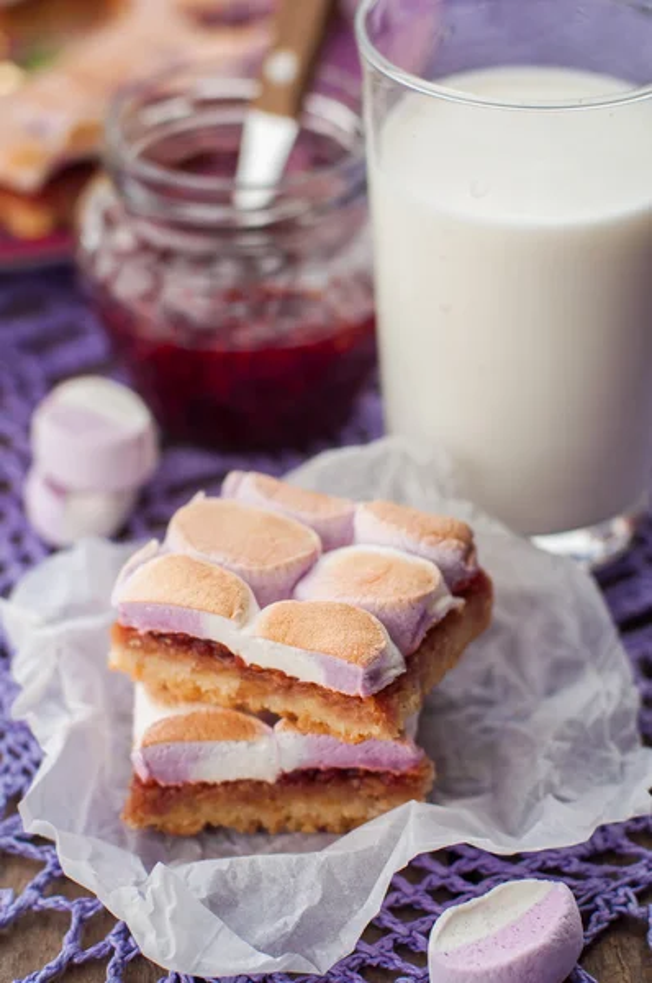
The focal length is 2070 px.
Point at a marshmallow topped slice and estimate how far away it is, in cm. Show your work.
Pixel: (244, 747)
Opposite edges: (136, 738), (421, 761)
Apparent span = sqrt((421 - 136)**2 + (761 - 738)**2) = 286 px
Real span ~ 5.2 cm
Depth = focal length * real span / apparent span = 2070 * 5.2 / 286 = 37.6 cm
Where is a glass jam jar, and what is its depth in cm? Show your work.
Pixel: (233, 266)
Opposite edges: (187, 69), (276, 446)
Apparent span = sqrt((276 - 187)**2 + (446 - 69)**2) = 387 px
Real span ~ 8.8 cm
Depth = focal length * real span / apparent span = 2070 * 8.8 / 387 = 47.1 cm
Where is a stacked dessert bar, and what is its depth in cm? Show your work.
Pixel: (289, 656)
Opposite edges: (128, 819), (430, 515)
Apparent span = sqrt((430 - 128)**2 + (819 - 515)**2) = 429 px
Real span ~ 7.9 cm
Depth = focal length * real span / apparent span = 2070 * 7.9 / 429 = 38.1 cm
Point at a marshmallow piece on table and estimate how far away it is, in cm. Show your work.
Pixel: (508, 936)
Opposite edges: (428, 955), (580, 919)
Apparent span = sqrt((580 - 428)**2 + (955 - 919)**2) = 156 px
Real span ~ 2.7 cm
Depth = focal length * real span / apparent span = 2070 * 2.7 / 156 = 35.8 cm
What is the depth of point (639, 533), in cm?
46.6
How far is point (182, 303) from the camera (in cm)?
46.7
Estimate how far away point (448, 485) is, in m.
0.44
